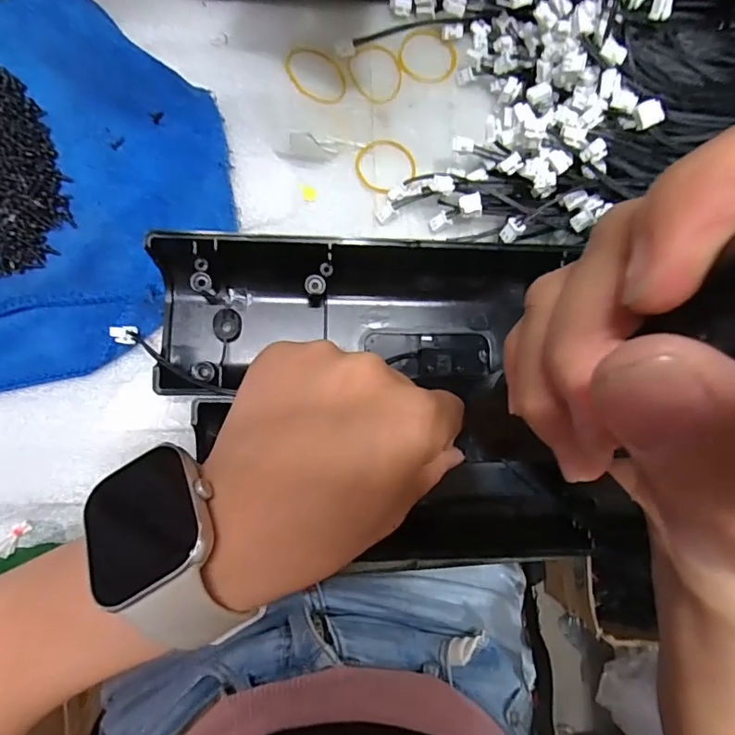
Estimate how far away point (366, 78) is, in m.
0.265
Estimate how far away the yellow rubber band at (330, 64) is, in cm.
26.4
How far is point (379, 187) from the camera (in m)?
0.263
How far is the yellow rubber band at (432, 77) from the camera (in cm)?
27.0
